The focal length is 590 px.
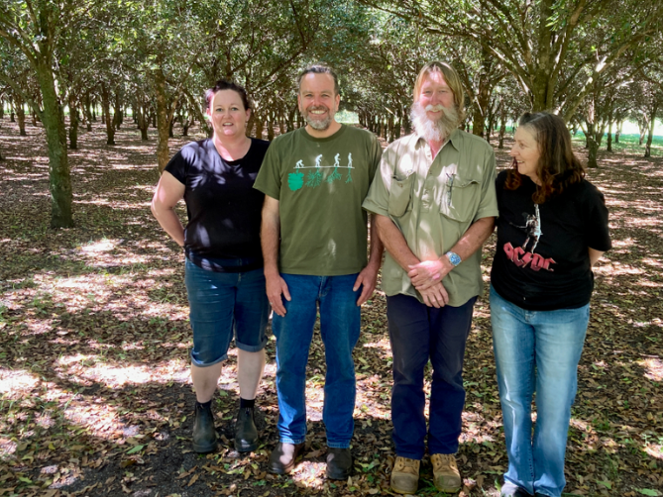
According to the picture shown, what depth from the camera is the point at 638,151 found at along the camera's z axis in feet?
129

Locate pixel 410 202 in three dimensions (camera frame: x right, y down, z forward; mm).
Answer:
(414, -240, 3052)

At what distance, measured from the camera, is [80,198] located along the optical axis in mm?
13778

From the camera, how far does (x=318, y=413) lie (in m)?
4.21

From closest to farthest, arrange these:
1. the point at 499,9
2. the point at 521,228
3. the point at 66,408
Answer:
1. the point at 521,228
2. the point at 66,408
3. the point at 499,9

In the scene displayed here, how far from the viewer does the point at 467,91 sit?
18.6 meters

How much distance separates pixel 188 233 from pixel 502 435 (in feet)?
7.85

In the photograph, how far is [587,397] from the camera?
4324mm

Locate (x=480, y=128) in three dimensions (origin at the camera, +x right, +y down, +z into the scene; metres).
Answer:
(4.79, -3.88, 18.74)

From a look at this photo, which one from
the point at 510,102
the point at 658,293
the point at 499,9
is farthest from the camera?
the point at 510,102

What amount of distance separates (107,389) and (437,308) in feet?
9.37

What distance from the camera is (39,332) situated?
19.1ft

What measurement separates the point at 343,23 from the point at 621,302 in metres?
11.0

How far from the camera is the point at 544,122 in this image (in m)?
2.75

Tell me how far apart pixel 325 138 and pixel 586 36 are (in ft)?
37.1

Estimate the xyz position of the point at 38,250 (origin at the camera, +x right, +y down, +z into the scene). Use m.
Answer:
(-4.30, 0.04, 8.98)

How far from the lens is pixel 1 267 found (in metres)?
7.99

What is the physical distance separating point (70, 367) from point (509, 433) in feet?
12.0

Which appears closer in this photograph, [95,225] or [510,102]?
[95,225]

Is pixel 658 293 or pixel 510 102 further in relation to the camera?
pixel 510 102

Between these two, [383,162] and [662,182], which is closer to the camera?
[383,162]

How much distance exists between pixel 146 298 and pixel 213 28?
9.57 meters

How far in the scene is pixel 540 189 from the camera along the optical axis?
2.75 meters
